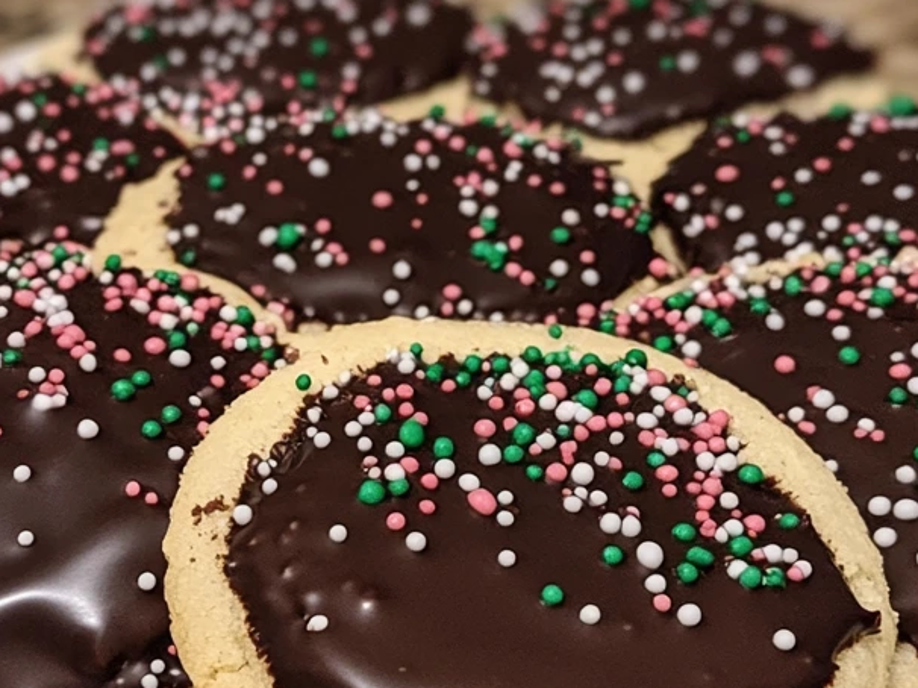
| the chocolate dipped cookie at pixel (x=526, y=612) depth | 9 inches |
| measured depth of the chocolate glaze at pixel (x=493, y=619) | 9 inches |
